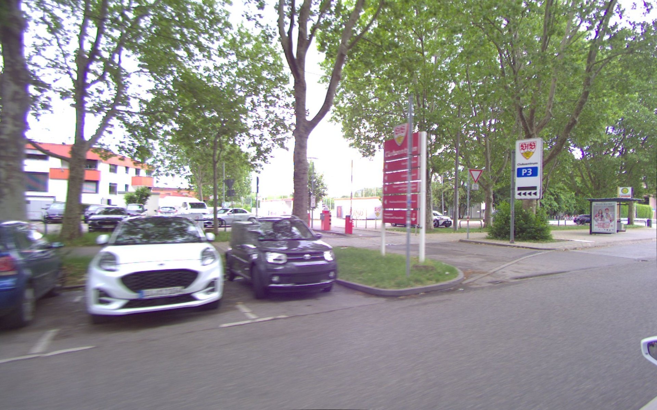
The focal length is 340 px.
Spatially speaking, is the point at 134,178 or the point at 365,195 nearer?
the point at 134,178

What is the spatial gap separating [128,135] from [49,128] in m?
6.99

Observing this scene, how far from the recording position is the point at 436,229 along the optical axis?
77.2 feet

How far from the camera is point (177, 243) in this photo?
5.30m

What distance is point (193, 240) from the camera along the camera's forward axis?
5.68 meters

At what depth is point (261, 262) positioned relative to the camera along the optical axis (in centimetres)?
613

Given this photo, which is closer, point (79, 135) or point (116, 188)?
point (79, 135)

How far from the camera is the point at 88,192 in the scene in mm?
40151

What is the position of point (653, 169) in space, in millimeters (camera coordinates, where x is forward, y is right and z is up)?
(36214, 34653, 3903)

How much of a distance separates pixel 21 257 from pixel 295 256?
3.91m

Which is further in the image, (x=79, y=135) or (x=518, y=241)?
(x=518, y=241)

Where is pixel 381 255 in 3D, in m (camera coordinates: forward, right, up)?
(9.84, 1.48, -1.35)

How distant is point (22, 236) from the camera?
4556mm

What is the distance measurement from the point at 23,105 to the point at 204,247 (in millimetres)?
6154

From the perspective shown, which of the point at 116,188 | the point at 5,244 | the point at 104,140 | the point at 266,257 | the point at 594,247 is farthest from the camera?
the point at 116,188

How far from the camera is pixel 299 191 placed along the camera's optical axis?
11024 millimetres

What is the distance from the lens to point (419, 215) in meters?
9.63

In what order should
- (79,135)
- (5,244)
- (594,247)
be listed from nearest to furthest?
(5,244) → (79,135) → (594,247)

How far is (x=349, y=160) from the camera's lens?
2020 centimetres

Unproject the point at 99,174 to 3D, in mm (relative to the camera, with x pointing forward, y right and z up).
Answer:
(40611, -27971, 3831)

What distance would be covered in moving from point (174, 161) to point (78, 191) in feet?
89.9

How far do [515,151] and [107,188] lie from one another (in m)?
47.1

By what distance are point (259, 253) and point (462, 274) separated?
4928 millimetres
